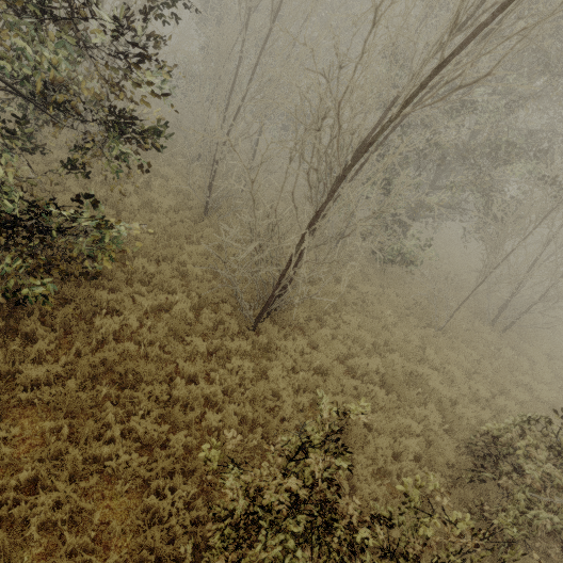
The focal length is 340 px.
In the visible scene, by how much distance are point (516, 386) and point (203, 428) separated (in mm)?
10916

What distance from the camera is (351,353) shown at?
964 cm

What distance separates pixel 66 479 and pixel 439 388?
8.76 meters

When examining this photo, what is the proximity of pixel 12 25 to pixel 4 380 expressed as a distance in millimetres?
5375

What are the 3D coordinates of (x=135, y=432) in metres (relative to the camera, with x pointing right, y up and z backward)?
(-2.42, -2.51, -5.45)

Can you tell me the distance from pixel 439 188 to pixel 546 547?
41.0 ft

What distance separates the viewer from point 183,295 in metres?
8.57

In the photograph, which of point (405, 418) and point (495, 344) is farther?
point (495, 344)

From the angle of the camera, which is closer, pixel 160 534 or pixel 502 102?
pixel 160 534

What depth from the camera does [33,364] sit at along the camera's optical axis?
5703 mm

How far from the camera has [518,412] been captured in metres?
9.93

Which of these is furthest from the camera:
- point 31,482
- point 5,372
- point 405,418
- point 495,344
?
point 495,344

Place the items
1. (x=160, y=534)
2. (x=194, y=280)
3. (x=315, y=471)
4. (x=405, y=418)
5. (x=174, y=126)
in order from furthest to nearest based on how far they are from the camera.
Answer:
(x=174, y=126) > (x=194, y=280) > (x=405, y=418) > (x=160, y=534) > (x=315, y=471)

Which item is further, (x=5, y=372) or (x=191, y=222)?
(x=191, y=222)

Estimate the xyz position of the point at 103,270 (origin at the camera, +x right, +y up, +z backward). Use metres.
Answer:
(-4.23, 0.25, -7.94)

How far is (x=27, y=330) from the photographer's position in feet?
19.9

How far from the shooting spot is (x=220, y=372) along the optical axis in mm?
7226

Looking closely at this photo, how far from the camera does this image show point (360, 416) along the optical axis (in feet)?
9.78

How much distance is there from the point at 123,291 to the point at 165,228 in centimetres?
406

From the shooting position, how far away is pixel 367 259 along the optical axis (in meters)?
16.5

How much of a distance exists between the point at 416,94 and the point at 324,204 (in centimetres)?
208

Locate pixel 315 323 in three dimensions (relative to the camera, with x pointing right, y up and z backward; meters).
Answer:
(0.93, -1.22, -9.67)

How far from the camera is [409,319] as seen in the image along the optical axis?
41.3 feet
